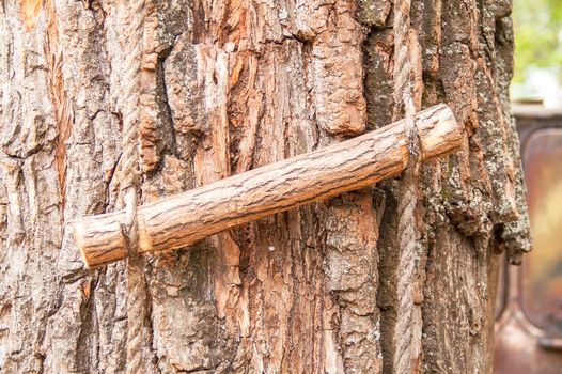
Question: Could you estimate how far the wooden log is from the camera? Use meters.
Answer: 1.25 m

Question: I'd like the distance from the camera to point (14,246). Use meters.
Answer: 1.38 m

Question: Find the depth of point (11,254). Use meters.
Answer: 1.38 m

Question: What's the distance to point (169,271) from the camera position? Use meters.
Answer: 1.29 m

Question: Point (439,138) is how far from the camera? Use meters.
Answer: 1.28 m

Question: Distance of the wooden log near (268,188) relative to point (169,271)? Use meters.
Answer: 0.14 m

